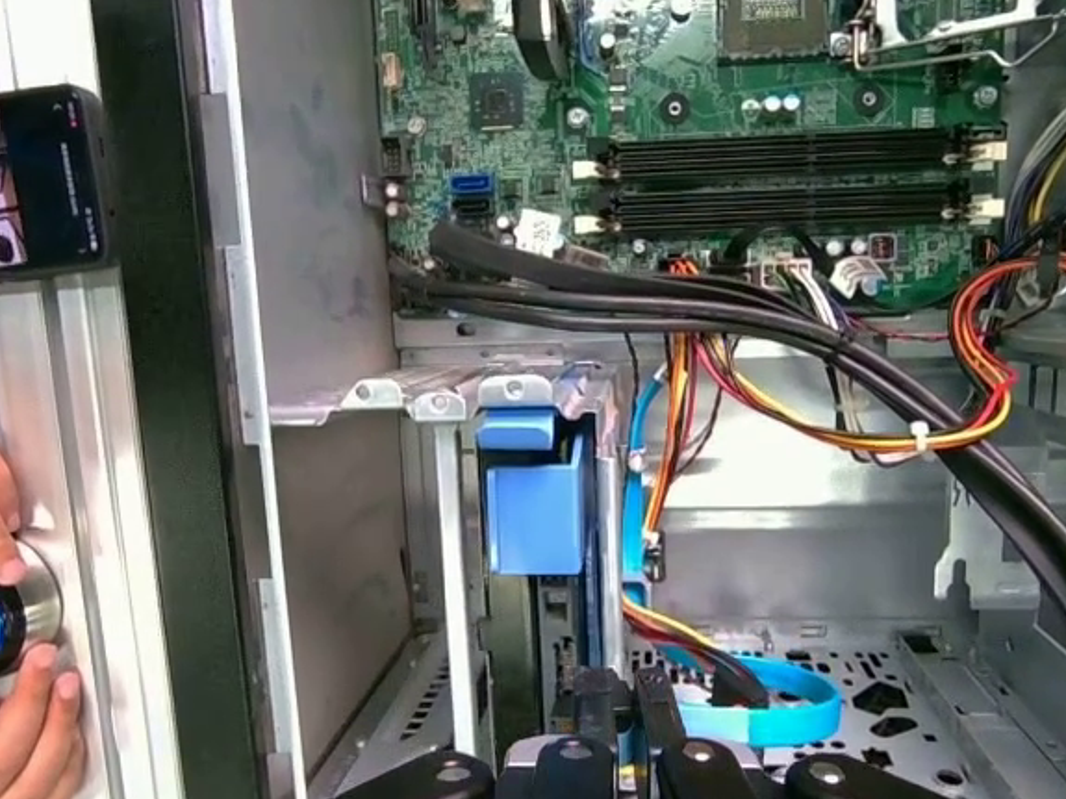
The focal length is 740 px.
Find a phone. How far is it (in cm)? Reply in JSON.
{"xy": [49, 214], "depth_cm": 32.4}
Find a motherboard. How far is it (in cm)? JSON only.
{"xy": [625, 110], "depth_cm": 29.2}
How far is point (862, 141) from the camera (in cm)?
28.2
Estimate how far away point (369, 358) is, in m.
0.294
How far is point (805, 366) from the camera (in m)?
0.318
